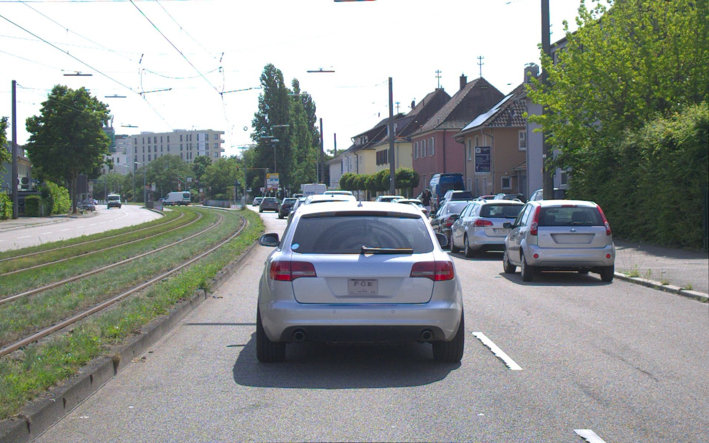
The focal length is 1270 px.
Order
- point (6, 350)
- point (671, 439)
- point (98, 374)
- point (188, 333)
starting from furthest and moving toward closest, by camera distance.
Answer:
point (188, 333)
point (6, 350)
point (98, 374)
point (671, 439)

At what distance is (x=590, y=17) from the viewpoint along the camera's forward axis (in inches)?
1599

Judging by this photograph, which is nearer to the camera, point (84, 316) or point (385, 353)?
point (385, 353)

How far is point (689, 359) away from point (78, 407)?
5.98m

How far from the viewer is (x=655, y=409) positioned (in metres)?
9.23

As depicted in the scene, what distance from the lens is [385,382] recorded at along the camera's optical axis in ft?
34.6

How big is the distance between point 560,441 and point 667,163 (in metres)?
27.6

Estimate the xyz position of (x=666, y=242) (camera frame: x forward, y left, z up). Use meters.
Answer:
(35.69, -8.87, -0.72)

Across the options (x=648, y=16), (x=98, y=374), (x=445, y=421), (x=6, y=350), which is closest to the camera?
(x=445, y=421)

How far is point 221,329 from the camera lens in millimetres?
14615

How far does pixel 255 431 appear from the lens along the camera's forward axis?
8276 mm

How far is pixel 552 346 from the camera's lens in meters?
13.1

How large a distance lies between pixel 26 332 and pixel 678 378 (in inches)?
253

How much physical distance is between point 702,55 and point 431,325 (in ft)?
104

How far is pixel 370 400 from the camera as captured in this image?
31.3ft

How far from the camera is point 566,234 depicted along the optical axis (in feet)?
73.2

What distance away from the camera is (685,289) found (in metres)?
20.0

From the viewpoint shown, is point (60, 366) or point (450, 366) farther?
point (450, 366)

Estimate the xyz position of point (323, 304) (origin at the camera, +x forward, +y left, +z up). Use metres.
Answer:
(10.20, 0.23, -0.70)

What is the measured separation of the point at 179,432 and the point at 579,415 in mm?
2823

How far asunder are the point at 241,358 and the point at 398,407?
3.11 m

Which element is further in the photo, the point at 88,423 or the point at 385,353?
the point at 385,353

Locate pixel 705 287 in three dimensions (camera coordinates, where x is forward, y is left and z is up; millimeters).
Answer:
(20455, -5710, -1127)
